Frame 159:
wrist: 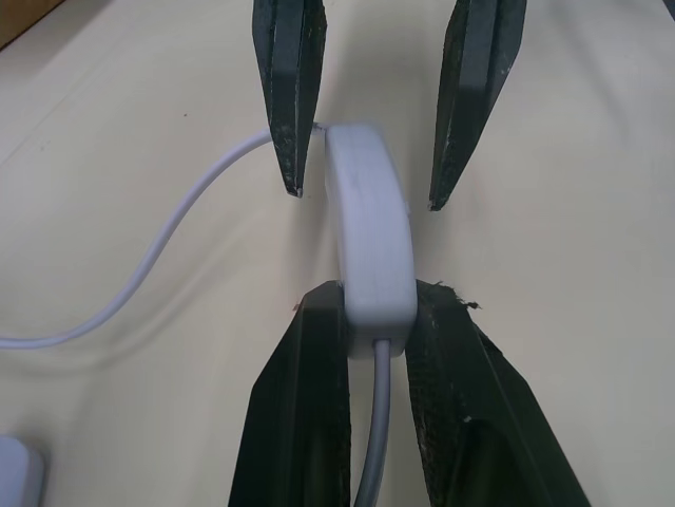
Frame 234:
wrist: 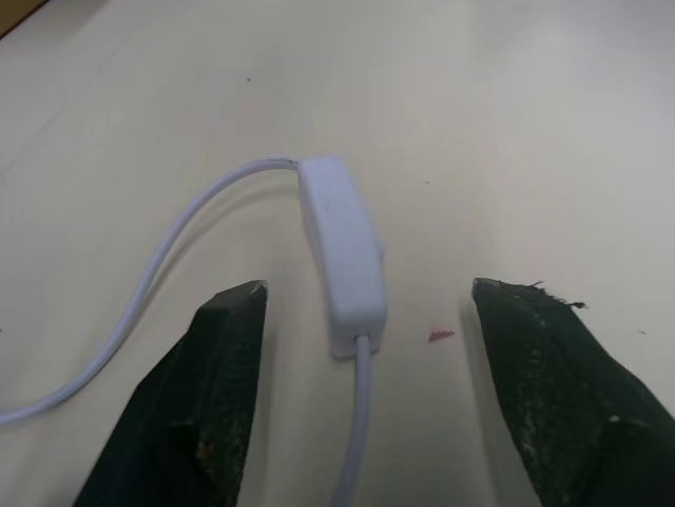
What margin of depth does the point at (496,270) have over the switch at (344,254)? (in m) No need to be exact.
0.02 meters
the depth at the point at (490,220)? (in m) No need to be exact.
0.13 meters
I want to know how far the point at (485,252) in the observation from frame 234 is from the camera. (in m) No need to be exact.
0.13 meters
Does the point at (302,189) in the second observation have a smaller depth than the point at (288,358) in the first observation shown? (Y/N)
N
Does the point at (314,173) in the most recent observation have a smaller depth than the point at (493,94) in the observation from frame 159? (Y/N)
N
